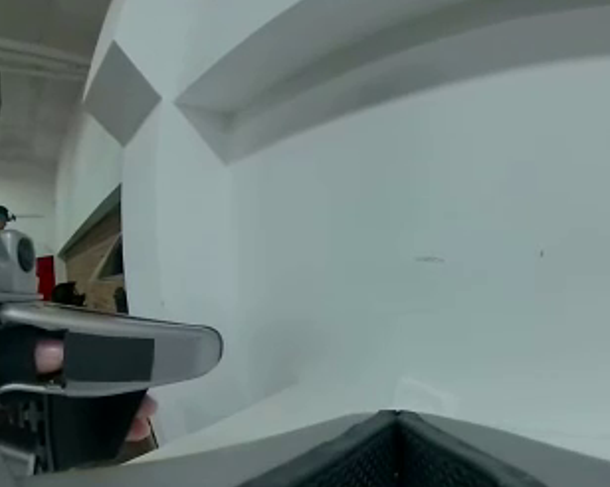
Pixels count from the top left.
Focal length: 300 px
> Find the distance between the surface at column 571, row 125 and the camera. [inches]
11.1
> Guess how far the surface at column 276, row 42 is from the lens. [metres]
0.551
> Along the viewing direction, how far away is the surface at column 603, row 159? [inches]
10.0
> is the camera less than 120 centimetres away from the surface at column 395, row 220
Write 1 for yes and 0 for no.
1
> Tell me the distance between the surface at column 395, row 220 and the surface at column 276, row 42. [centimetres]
42.0
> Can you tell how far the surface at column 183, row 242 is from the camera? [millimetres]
780
